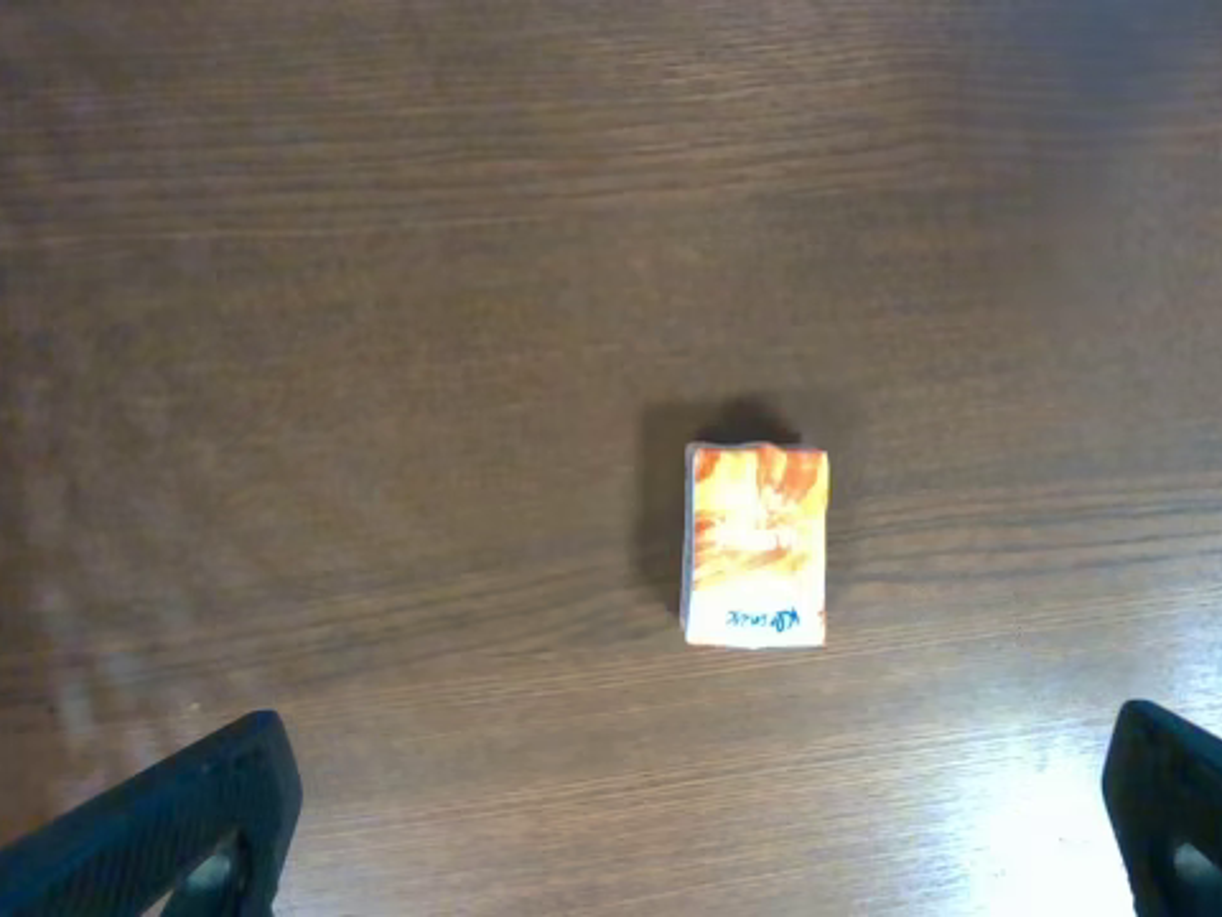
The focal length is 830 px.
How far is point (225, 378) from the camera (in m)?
0.316
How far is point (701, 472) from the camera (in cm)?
30.5
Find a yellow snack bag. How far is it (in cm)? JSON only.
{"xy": [759, 485], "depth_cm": 30.6}
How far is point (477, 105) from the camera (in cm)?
32.1
